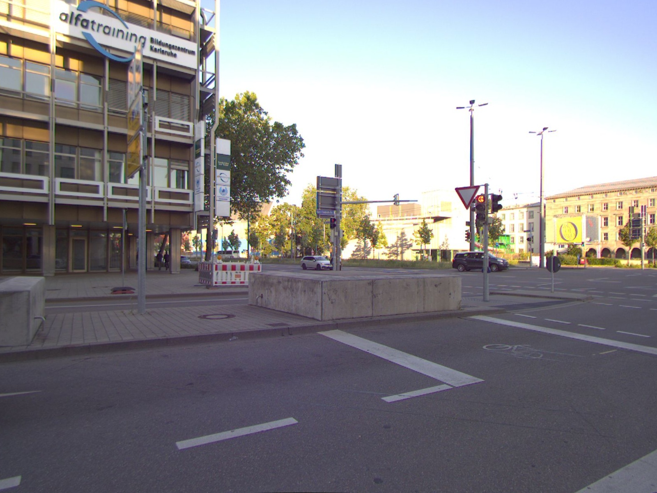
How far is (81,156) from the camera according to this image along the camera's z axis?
24912 mm

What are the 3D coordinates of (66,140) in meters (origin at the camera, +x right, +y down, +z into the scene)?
(-14.32, -5.56, 21.32)

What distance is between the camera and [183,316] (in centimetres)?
793

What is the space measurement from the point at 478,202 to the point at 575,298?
13.3 feet

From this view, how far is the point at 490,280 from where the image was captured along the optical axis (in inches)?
826

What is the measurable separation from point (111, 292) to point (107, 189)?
1031 cm

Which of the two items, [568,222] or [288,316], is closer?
[288,316]

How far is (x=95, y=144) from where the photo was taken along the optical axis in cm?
2226

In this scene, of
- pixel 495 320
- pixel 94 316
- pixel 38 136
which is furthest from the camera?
pixel 38 136

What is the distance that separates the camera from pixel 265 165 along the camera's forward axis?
33566mm

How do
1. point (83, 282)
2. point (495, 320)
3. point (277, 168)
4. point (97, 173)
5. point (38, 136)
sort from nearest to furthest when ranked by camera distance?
point (495, 320)
point (83, 282)
point (38, 136)
point (97, 173)
point (277, 168)

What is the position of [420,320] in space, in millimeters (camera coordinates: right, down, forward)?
(1839, 1436, 8234)

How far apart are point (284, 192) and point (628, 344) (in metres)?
30.1

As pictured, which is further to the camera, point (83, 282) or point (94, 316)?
point (83, 282)

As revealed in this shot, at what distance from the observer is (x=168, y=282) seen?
18.3 meters

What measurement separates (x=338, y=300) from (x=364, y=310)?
694mm

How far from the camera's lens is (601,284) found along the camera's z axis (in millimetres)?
18175

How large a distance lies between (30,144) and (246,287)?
19.7 meters

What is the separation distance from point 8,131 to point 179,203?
9021mm

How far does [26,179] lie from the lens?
796 inches

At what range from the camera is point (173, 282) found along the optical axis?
60.2 ft

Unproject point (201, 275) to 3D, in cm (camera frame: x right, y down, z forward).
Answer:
(-574, 123, 1794)

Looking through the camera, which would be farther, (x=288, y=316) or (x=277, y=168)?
(x=277, y=168)
